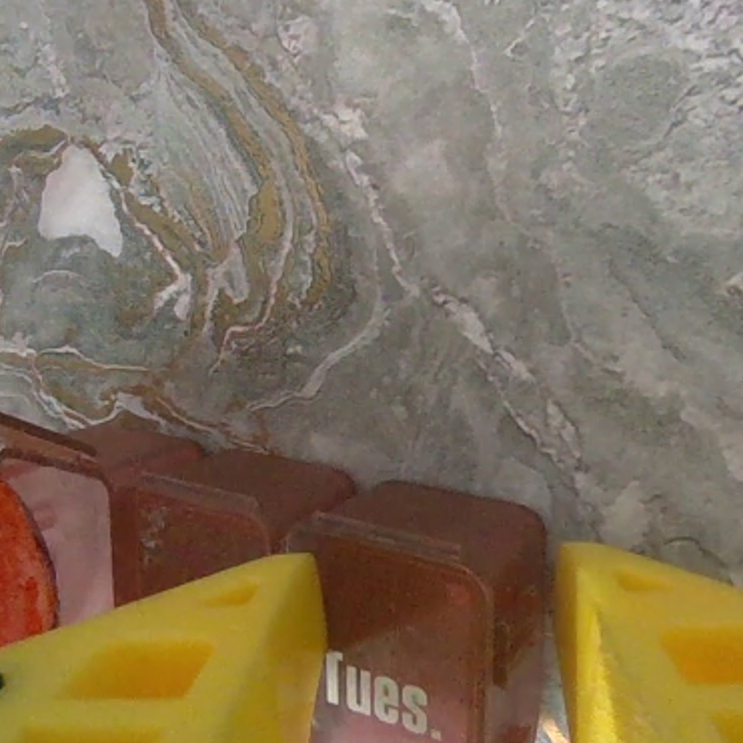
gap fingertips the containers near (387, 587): 7 millimeters
